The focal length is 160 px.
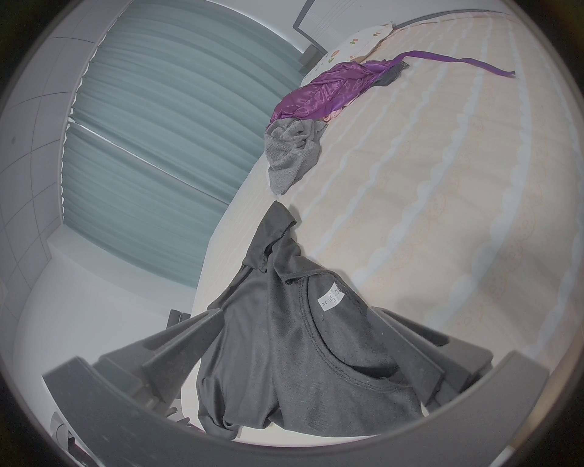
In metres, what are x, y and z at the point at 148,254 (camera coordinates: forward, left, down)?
(1.744, 2.031, 0.288)

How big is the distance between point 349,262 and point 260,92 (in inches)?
64.99

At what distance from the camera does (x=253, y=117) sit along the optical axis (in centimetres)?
123.3

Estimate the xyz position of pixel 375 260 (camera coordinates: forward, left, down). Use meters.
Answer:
(0.145, -0.084, 0.026)

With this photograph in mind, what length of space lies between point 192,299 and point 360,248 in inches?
110.04

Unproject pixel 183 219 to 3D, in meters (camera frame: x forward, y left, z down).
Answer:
(1.634, 1.269, -0.168)

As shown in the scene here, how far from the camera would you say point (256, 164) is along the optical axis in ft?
3.727

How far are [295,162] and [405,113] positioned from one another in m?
0.231

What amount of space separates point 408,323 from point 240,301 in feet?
1.103

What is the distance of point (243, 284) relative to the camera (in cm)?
34.3

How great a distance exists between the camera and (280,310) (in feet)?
0.643

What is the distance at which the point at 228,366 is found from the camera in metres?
0.256

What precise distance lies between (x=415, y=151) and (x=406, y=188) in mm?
55

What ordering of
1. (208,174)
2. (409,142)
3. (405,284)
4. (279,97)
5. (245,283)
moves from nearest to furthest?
(405,284) → (409,142) → (245,283) → (279,97) → (208,174)

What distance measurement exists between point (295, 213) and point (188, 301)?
266.5 centimetres

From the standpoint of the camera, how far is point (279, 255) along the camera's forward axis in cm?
23.6

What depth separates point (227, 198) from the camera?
1.641m

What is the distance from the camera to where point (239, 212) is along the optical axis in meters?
0.778

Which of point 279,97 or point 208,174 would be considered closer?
point 279,97

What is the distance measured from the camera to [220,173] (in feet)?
4.805

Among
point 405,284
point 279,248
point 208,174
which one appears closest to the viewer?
point 405,284

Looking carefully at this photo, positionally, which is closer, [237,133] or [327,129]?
[327,129]

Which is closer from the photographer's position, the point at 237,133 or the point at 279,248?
the point at 279,248
